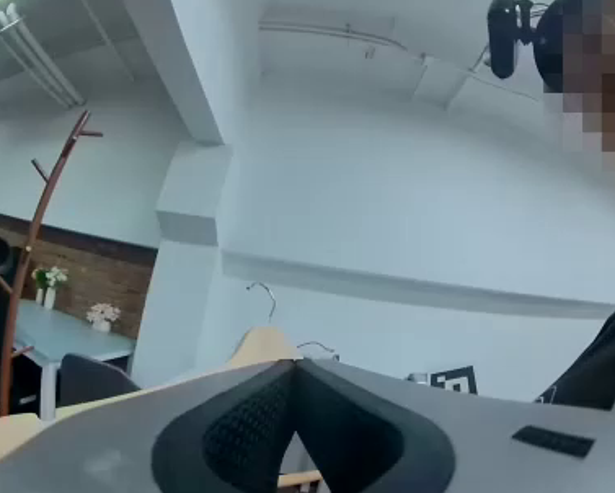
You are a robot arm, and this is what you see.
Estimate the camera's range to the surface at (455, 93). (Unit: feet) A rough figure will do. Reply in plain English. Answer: Looking through the camera, the surface at (455, 93) is about 6 ft away.
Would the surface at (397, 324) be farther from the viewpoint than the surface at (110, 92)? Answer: no
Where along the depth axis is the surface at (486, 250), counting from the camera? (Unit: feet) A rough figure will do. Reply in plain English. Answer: From the lens, the surface at (486, 250) is about 5 ft away.
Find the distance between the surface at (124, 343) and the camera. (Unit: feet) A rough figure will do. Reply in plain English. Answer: The surface at (124, 343) is at a depth of 4 ft.
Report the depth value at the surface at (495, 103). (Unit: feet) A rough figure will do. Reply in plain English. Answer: From where the picture was taken, the surface at (495, 103) is about 6 ft away.
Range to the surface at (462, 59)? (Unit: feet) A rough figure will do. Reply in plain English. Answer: Looking through the camera, the surface at (462, 59) is about 5 ft away.
